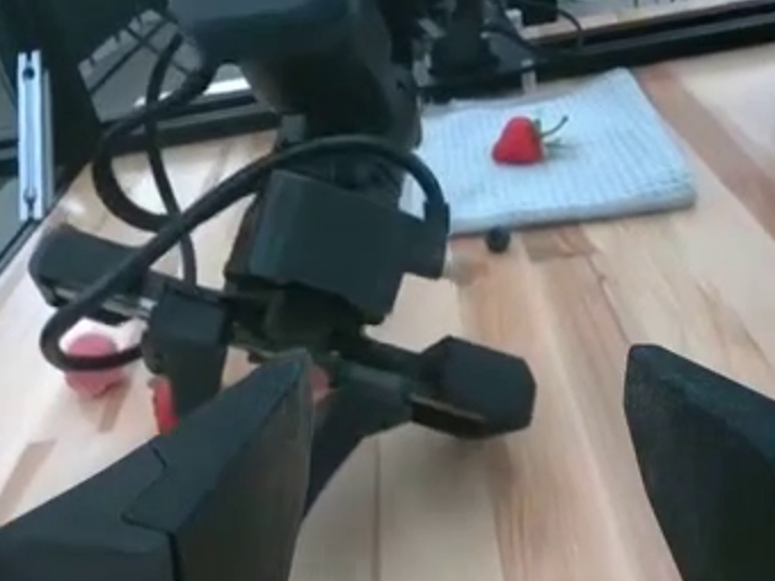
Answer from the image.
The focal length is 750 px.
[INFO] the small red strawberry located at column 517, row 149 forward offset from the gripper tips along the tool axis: 15.9 inches
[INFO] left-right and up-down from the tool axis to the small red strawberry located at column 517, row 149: 2.7 inches right, 2.4 inches down
